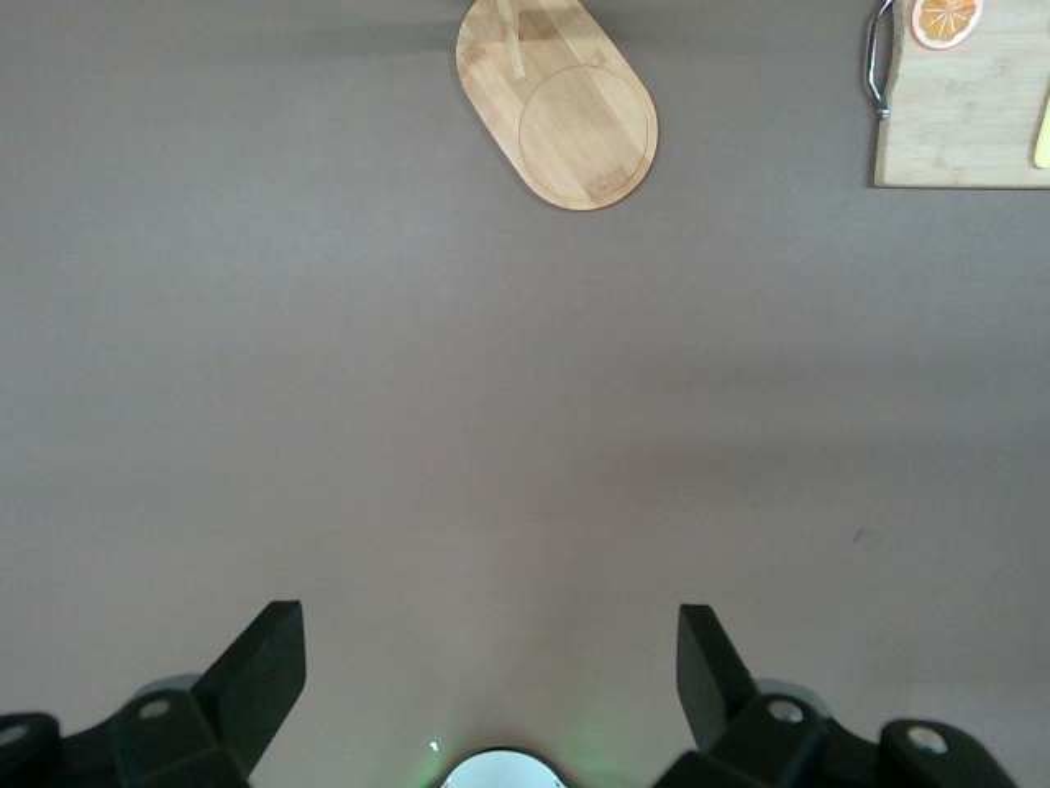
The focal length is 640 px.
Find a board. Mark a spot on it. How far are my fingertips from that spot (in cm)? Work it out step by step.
Where the fingertips would meet: pixel (490, 641), depth ≈ 16.4 cm
Board: pixel (555, 94), depth ≈ 58.1 cm
Forward = object depth − fingertip depth = 58.1 − 16.4 = 41.7 cm
Right of the fingertips ≈ 3.3 cm
Down from the fingertips ≈ -34.4 cm
Total distance = √(forward² + right² + down²) = √(41.7² + 3.3² + (-34.4)²) = 54.2 cm
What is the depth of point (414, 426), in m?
0.65
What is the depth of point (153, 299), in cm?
63.1
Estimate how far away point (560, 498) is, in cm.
66.3
